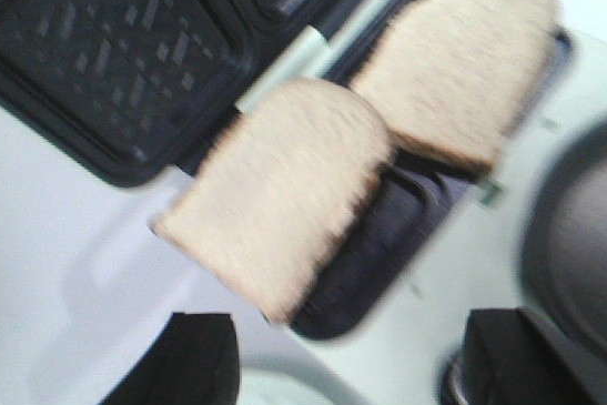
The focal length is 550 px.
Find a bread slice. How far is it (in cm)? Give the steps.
Position in the image: (276, 196)
Edges: (218, 276), (357, 96)
Size in pixels = √((357 − 218)² + (276 − 96)²) = 227 px
True size ≈ 13.4 cm
Distance from the camera = focal length × true size ÷ size in pixels = 550 × 13.4 ÷ 227 = 32.5 cm
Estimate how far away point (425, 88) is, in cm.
33.8
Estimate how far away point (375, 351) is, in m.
0.292
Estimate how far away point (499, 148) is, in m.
0.312
